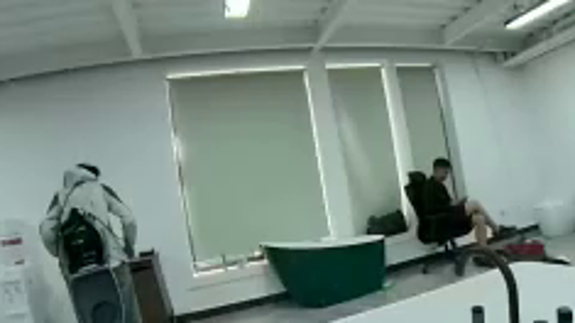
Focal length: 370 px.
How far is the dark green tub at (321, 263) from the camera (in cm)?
363.5
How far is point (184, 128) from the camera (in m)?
3.766
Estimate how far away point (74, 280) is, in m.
2.105
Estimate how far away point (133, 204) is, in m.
3.507
